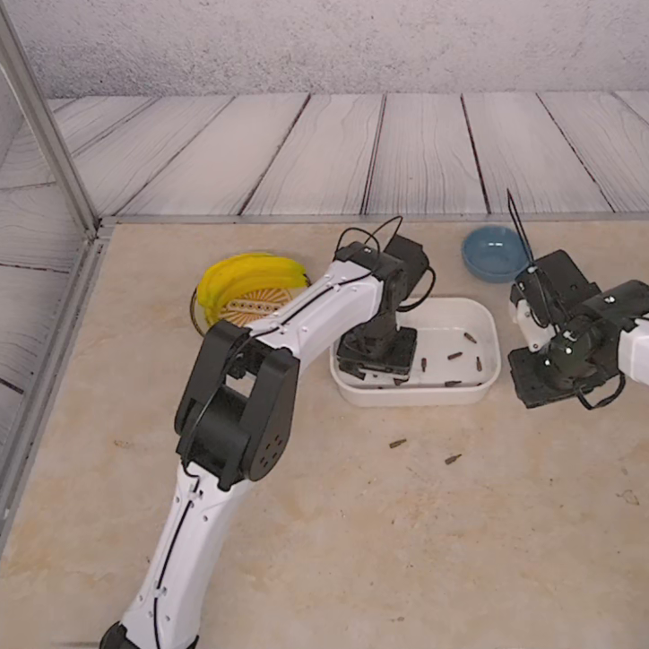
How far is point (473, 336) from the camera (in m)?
1.055
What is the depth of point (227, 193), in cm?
123.6
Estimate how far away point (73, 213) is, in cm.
122.7
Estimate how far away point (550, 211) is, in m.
1.265
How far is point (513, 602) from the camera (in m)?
0.819
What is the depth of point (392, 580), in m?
0.836
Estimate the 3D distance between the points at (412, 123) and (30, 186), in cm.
62.6
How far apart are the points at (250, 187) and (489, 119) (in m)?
0.437
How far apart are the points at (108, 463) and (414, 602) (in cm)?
45.4
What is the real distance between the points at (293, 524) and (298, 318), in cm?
36.4
